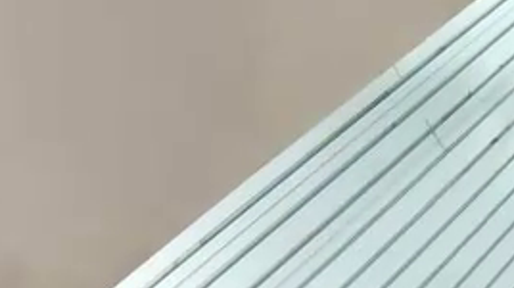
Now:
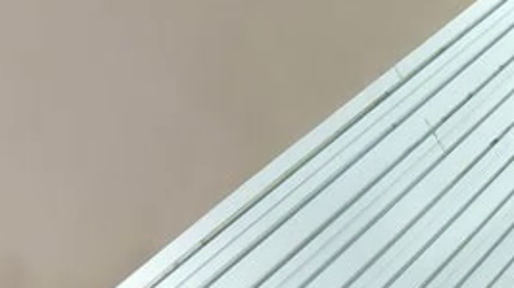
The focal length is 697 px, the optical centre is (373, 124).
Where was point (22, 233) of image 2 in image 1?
[20, 233]
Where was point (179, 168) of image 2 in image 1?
[178, 167]
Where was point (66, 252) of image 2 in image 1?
[64, 252]
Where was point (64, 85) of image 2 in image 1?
[62, 85]
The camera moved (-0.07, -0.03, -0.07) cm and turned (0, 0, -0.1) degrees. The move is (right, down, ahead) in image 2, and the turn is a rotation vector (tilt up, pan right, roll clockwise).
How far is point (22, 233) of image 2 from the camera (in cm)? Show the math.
Same point in image 1: (20, 233)
Lens distortion: too large to triangulate
Estimated depth: about 38.1 cm
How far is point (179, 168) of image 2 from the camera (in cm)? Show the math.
Same point in image 1: (178, 167)
Lens distortion: too large to triangulate
Estimated depth: about 43.9 cm
